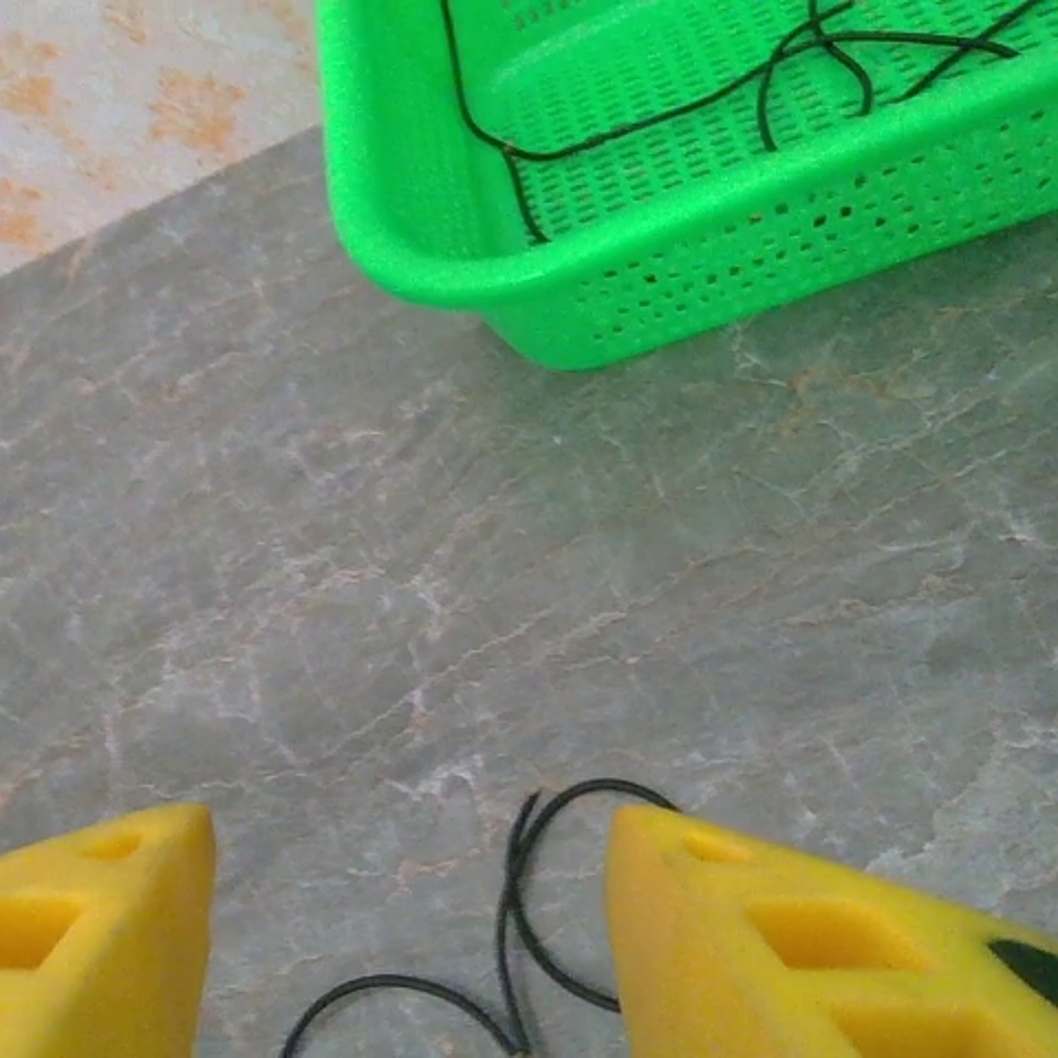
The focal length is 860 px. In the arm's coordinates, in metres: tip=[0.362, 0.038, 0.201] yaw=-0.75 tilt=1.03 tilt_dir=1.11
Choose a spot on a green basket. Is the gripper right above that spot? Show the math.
Green basket: at (682, 225)
Where the gripper would land: (697, 942)
Error right in the image ≈ 0.039 m
Error up in the image ≈ 0.165 m
Image right, in the arm's axes = (cos(yaw), sin(yaw)) = (cos(-0.75), sin(-0.75)) = (0.732, -0.682)
Image up, in the arm's axes = (-sin(yaw), cos(yaw)) = (0.682, 0.732)
Move = error right × image right + error up × image up = 0.039 × (0.732, -0.682) + 0.165 × (0.682, 0.732) = (0.141, 0.094) m
Goal = tip + move = (0.362, 0.038) + (0.141, 0.094) = (0.503, 0.132) m
Distance to move = √(0.141² + 0.094²) = 0.169 m
Lined up (within 0.02 m)? 0.169 ≥ 0.02, so no
